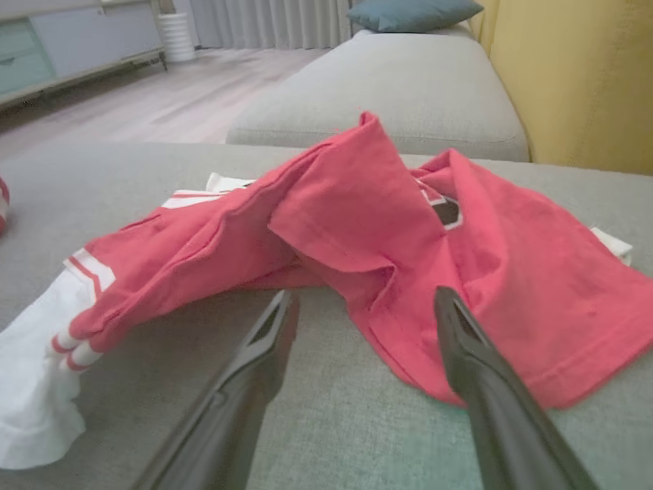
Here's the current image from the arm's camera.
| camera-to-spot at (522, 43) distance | 76.5 cm |
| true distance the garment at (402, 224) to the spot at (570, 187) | 23.3 cm |
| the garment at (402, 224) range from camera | 18.2 cm |
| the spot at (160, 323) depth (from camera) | 20.7 cm |
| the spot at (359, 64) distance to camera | 85.1 cm |
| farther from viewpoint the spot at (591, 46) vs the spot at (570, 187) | the spot at (591, 46) |
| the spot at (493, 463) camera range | 5.8 cm |
